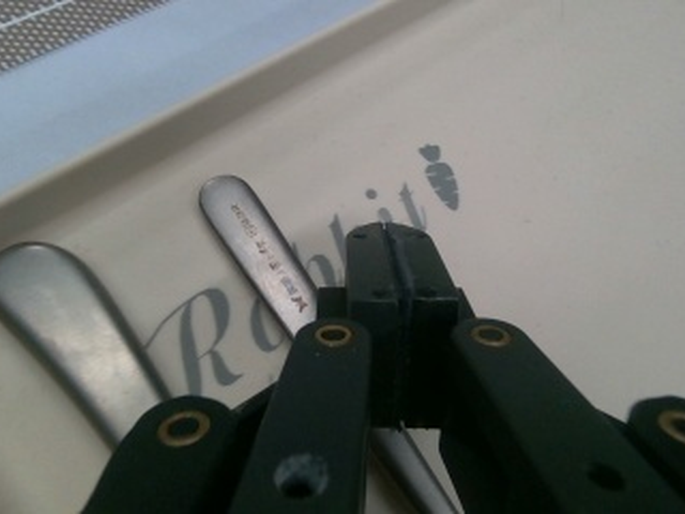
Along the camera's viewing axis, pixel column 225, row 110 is 4.5 in out.
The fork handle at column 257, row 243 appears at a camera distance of 4.4 in.
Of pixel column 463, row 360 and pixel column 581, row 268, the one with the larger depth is pixel column 581, row 268.
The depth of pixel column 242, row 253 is 4.3 in.
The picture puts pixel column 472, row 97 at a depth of 5.6 in.
